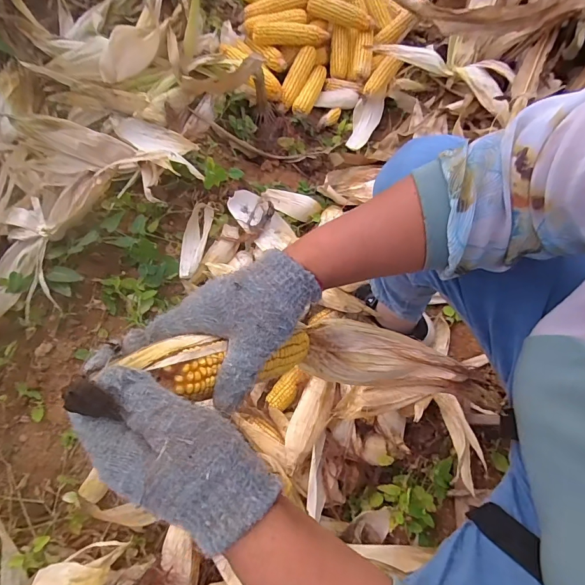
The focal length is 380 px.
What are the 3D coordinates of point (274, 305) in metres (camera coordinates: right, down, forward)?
(-0.014, 0.010, 0.291)

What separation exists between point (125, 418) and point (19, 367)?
68.2cm

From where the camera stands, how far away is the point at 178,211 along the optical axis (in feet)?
2.838

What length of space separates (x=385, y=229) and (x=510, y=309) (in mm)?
195

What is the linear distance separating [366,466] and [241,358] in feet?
1.752

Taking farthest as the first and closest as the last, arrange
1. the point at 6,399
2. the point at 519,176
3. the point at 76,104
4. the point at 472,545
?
the point at 76,104 > the point at 6,399 > the point at 472,545 > the point at 519,176

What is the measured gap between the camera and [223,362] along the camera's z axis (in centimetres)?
28.5

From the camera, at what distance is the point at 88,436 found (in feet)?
0.726

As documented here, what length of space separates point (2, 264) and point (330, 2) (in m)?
1.053

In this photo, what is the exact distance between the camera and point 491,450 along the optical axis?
0.660m

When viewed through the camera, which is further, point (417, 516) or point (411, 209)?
point (417, 516)

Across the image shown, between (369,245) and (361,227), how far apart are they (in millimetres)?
18

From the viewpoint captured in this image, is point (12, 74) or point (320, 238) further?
point (12, 74)

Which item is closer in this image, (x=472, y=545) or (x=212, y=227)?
(x=472, y=545)

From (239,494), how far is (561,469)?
21.3 centimetres

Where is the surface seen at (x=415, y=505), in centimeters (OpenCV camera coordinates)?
(20.6, 35.9, 62.2)

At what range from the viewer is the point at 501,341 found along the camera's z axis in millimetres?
428

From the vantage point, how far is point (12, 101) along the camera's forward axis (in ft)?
3.235

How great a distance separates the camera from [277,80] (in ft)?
3.437

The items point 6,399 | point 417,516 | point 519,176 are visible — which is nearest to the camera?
point 519,176

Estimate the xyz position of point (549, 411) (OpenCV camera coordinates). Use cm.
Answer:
(17.8, 8.3, 25.9)

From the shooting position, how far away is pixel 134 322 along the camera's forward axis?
73.7cm

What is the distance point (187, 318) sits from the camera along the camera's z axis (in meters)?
0.294
